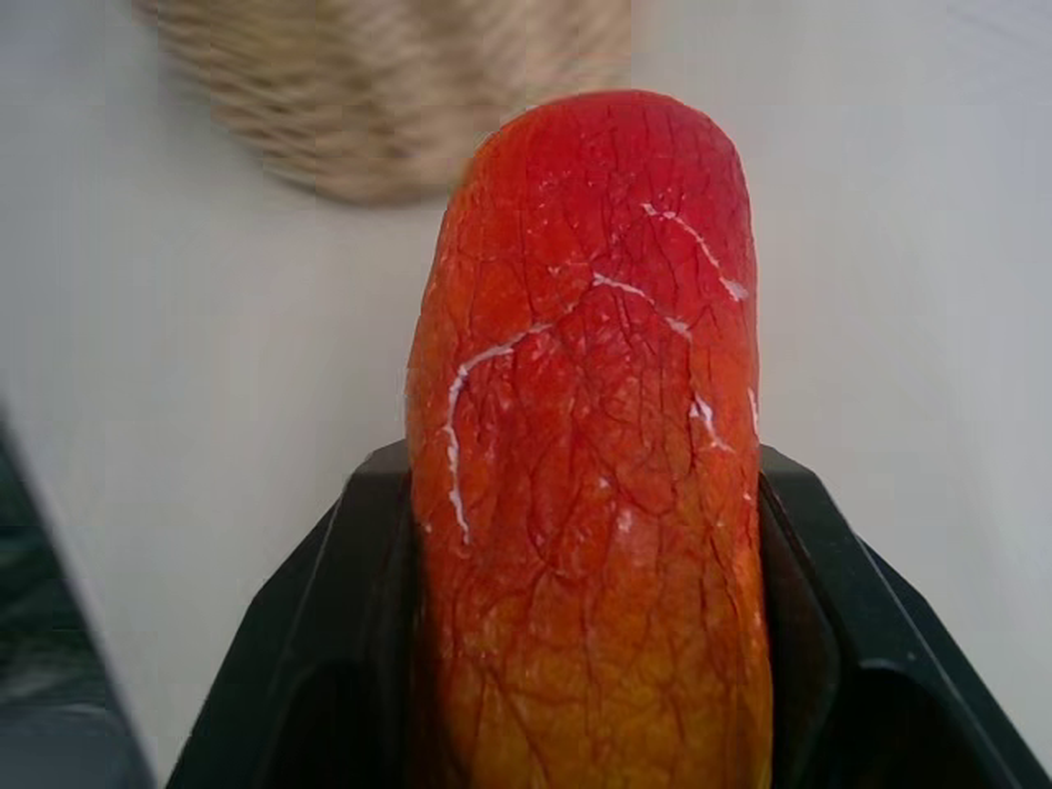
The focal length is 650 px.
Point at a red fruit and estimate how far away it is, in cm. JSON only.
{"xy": [585, 451], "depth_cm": 6.1}
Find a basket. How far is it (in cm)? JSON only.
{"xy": [364, 99], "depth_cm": 18.2}
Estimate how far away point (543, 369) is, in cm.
6.4
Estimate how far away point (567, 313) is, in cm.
6.6
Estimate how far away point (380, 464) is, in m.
0.07
